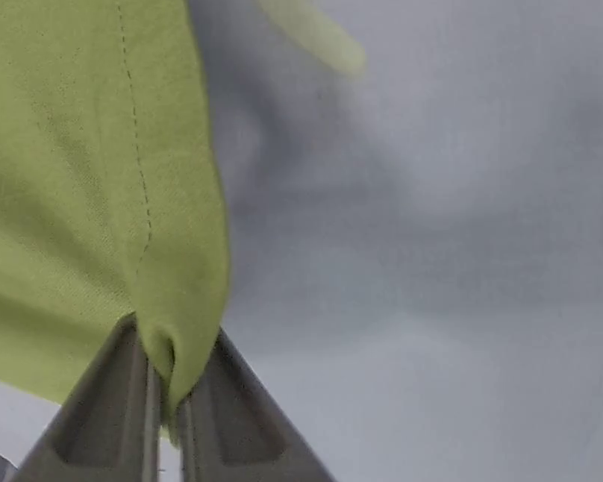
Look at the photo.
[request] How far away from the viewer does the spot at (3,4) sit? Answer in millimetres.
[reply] 84 mm
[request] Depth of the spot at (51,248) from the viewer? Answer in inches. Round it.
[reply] 5 in
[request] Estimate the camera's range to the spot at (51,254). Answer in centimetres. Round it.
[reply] 12 cm
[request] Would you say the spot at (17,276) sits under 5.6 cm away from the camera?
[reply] no
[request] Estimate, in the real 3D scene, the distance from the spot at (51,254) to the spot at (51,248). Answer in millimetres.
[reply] 2 mm
